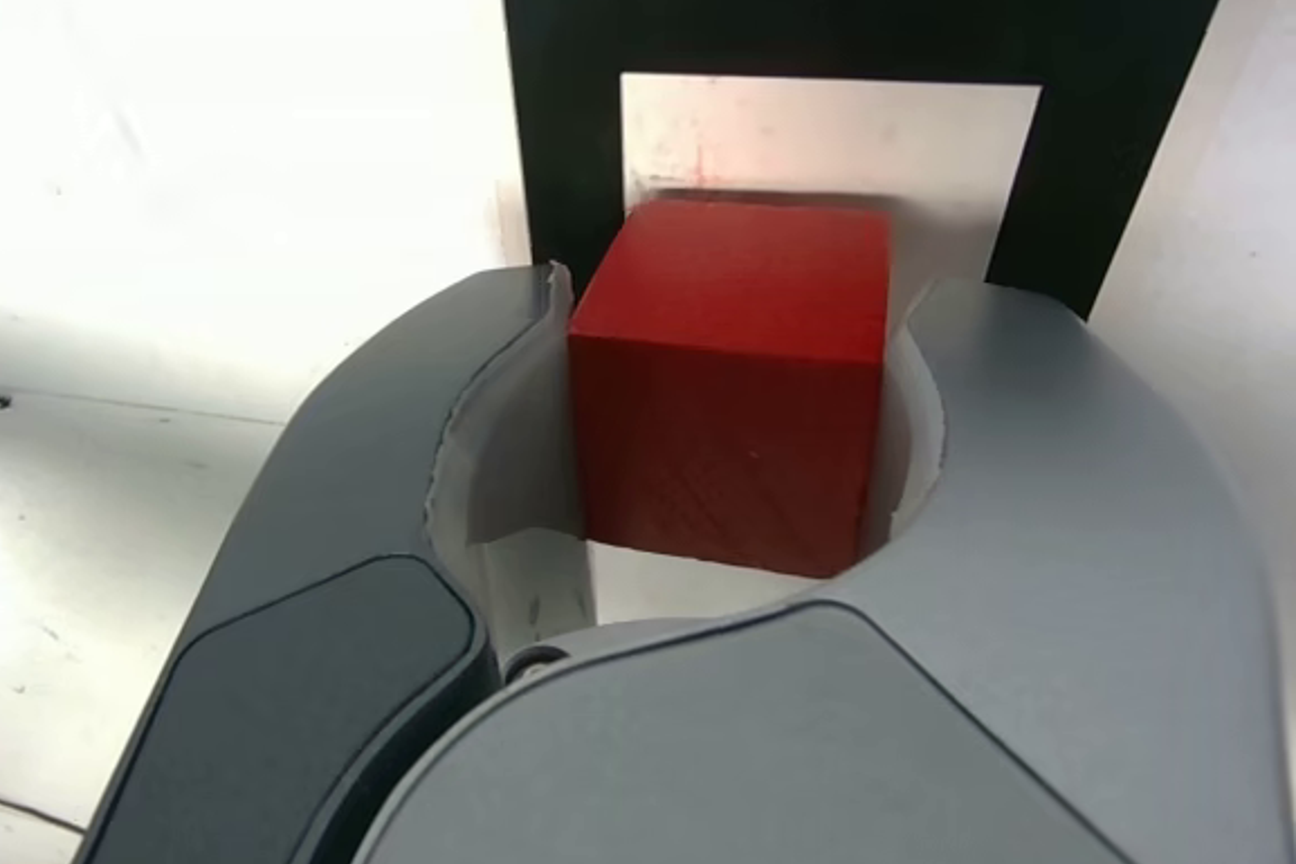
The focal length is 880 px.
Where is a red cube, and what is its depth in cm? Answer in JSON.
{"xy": [728, 322], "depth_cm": 11.0}
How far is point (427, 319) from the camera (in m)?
0.10
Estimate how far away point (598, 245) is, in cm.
16.0
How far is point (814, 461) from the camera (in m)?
0.11
